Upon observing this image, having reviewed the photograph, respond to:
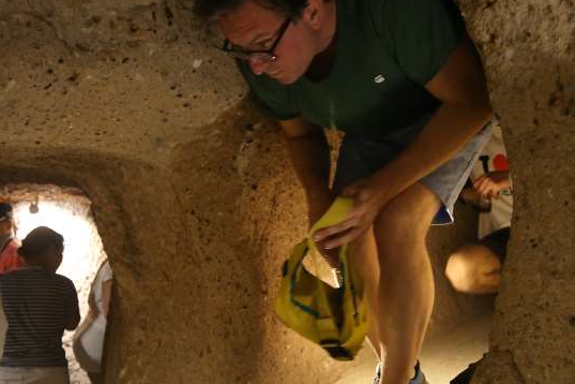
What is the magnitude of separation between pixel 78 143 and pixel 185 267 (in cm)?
59

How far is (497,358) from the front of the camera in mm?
1351

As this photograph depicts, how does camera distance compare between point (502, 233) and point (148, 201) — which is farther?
point (502, 233)

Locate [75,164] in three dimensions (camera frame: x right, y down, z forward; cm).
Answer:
(-81, -10, 257)

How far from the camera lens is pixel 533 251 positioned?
1285 mm

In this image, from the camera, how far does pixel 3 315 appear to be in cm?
311

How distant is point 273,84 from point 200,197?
1.51 ft

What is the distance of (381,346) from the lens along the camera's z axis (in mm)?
1994

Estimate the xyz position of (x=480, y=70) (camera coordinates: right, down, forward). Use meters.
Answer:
(0.46, -0.29, 1.61)

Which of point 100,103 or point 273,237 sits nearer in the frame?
point 100,103

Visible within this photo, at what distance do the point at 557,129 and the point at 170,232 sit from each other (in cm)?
141

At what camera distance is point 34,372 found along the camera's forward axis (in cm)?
381

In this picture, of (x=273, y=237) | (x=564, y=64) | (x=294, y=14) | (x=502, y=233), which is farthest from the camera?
(x=502, y=233)

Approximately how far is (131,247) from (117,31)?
48.9 inches

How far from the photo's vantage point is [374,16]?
165 cm

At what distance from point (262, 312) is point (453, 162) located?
2.71ft

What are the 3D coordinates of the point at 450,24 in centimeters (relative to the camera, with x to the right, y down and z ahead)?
(38, -39, 158)

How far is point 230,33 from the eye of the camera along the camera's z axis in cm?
162

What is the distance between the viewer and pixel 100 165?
2.49 meters

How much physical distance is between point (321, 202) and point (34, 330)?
2.52 metres

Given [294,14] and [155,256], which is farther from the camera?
[155,256]

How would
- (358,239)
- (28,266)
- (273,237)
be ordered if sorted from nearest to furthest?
(358,239)
(273,237)
(28,266)

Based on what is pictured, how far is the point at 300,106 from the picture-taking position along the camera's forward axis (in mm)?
1914
